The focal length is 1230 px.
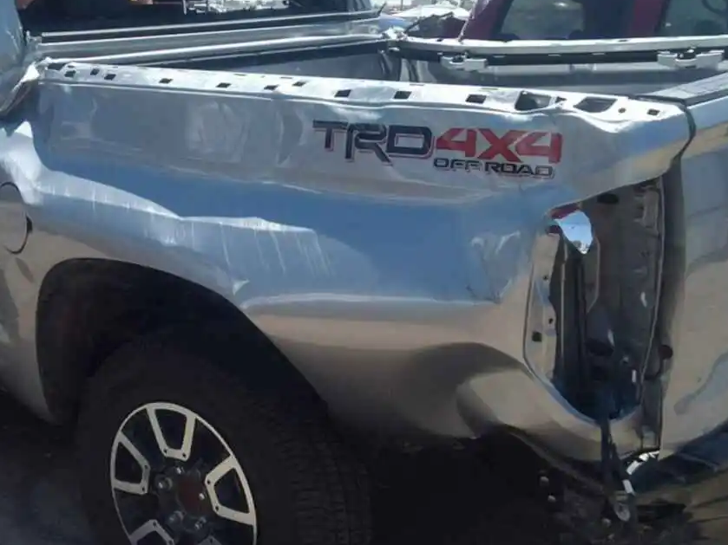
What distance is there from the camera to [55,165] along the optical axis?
3.28 meters

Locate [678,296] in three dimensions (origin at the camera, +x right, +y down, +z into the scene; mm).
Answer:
(628, 52, 2587)

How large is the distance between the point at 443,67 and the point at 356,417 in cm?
214

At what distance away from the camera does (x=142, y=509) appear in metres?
3.40

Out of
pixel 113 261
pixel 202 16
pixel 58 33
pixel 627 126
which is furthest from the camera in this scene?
pixel 202 16

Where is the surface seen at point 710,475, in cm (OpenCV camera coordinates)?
(74, 44, 274)

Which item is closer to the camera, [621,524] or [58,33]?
[621,524]

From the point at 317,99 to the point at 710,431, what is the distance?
3.78 feet

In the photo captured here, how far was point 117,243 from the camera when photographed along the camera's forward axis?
307 centimetres

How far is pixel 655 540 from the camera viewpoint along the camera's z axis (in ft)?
9.10

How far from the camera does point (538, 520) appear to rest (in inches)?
162

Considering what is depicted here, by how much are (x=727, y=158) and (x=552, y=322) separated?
1.77 feet

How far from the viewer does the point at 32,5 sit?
3.86 metres

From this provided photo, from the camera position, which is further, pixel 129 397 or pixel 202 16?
pixel 202 16

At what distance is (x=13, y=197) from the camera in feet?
11.0

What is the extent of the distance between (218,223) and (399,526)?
1523 mm

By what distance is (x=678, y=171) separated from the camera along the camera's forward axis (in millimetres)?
2537

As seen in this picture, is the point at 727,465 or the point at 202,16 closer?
the point at 727,465

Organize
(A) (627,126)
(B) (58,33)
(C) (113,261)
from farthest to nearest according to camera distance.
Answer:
1. (B) (58,33)
2. (C) (113,261)
3. (A) (627,126)

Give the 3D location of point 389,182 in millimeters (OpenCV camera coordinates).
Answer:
(50, -191, 2654)

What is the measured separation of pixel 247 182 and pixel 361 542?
3.11ft

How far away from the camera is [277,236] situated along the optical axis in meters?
2.79

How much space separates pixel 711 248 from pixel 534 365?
1.51ft
